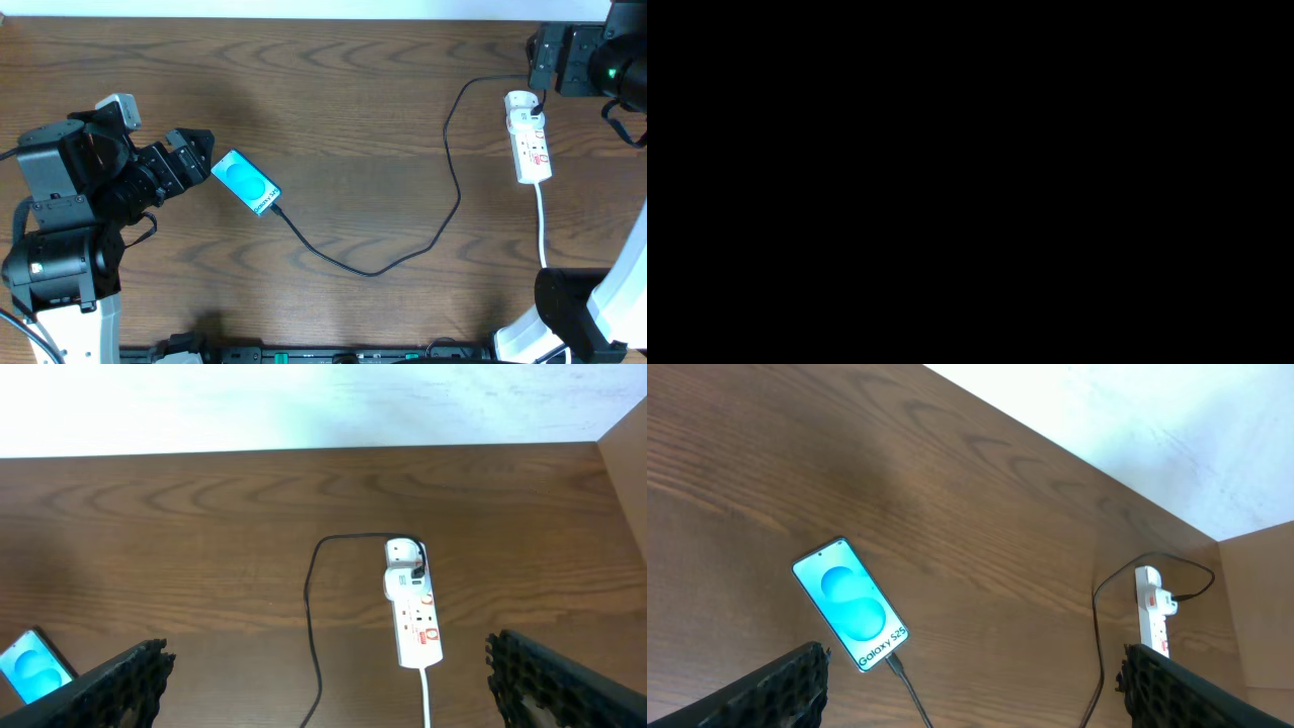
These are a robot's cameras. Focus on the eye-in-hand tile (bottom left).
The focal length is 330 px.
Q: Quick one: lateral offset from the jaws to the red markings at x=422, y=634? Report lengths in centimeters. Leave out the unit. Use signs: + is right.
A: +15.5
Q: With 50 cm more along my pointing direction, would I still be short of the red markings at x=422, y=634? Answer yes or no.
A: no
